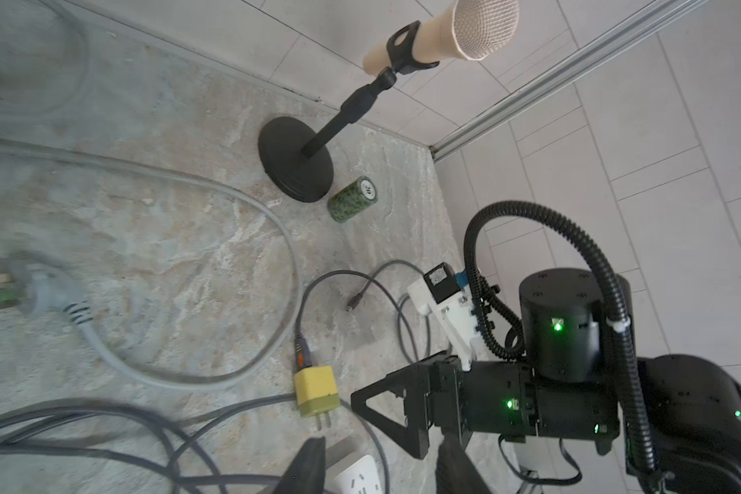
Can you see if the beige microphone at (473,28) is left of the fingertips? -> no
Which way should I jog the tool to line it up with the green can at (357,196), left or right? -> left
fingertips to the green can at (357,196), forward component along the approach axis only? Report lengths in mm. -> 371 millimetres
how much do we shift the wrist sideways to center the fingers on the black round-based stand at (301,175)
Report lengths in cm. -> 10.6 centimetres left
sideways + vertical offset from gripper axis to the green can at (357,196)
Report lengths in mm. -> 33 millimetres left / 42 millimetres down
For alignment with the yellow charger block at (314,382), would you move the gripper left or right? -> left
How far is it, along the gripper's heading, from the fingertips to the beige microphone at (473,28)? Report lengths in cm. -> 24.2 centimetres
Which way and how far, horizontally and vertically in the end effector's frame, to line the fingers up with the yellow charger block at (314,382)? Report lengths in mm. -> 73 millimetres left / 184 millimetres down
